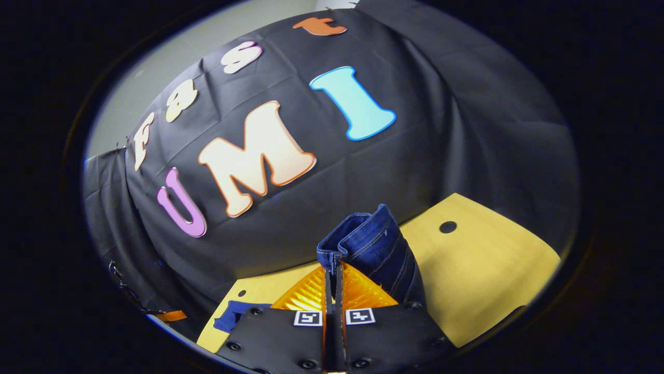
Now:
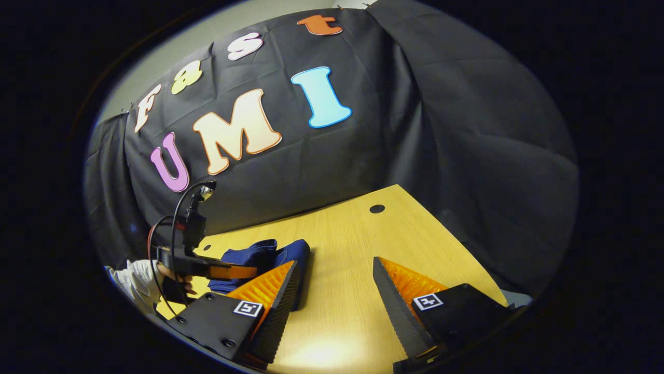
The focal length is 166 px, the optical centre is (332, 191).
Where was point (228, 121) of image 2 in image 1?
[241, 147]
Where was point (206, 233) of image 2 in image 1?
[236, 278]
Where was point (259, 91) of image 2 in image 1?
[274, 104]
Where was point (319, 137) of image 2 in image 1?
[364, 152]
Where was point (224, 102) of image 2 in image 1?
[231, 123]
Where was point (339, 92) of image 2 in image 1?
[374, 93]
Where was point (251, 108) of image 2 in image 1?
[269, 126]
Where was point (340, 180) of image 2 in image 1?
[396, 201]
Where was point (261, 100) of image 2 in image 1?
[278, 114]
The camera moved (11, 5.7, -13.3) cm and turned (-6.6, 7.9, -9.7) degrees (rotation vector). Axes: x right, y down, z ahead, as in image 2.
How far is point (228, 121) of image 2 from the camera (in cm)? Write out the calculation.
In image 1: (241, 147)
Lens distortion: too large to triangulate
Estimated depth ≈ 53.9 cm
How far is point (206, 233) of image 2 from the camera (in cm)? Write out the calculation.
In image 1: (236, 278)
Lens distortion: too large to triangulate
Estimated depth ≈ 74.8 cm
